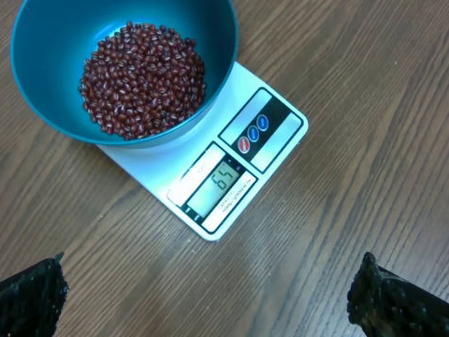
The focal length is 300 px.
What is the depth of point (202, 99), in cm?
26.9
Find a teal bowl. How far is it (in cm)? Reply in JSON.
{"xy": [61, 27], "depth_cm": 26.0}
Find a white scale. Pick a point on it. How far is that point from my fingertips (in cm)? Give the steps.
Where the fingertips would meet: at (210, 276), depth ≈ 9.5 cm
White scale: at (205, 172), depth ≈ 28.1 cm
Forward = object depth - fingertip depth = 28.1 - 9.5 = 18.6 cm
Right of the fingertips ≈ -0.7 cm
Down from the fingertips ≈ -3.1 cm
Distance = √(forward² + right² + down²) = √(18.6² + (-0.7)² + (-3.1)²) = 18.9 cm
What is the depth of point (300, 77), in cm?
32.3
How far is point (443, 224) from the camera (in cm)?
28.5
